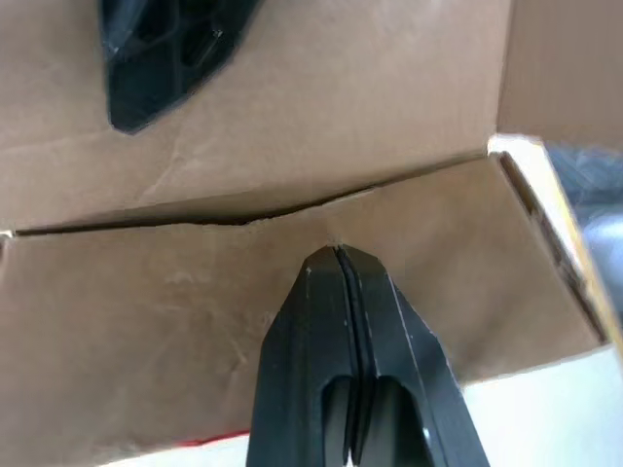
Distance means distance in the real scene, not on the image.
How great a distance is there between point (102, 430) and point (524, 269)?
0.345 feet

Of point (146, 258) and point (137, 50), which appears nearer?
point (137, 50)

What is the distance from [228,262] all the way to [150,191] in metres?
0.03

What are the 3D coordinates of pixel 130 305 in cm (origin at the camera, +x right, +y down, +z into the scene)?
(-4.5, 1.8, 9.6)

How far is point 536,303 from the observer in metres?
0.09

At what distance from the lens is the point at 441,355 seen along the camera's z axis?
0.06 m

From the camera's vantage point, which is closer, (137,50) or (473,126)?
(137,50)

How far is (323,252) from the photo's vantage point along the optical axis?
0.08 metres

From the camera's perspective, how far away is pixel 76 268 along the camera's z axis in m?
0.10

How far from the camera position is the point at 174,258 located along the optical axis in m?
0.10

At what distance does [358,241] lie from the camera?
0.337 ft

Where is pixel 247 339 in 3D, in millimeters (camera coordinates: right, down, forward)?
(-15, 24, 90)

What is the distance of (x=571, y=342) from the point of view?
0.09m

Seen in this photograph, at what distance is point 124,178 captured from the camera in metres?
0.10

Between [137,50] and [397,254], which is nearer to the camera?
[137,50]

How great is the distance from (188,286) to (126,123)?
41 mm

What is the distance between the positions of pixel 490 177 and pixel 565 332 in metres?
0.04

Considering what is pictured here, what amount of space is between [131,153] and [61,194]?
23 millimetres

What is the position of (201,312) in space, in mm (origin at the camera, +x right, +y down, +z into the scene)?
(-27, 19, 94)

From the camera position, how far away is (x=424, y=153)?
0.361 ft

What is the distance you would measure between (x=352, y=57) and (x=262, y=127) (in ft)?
0.09
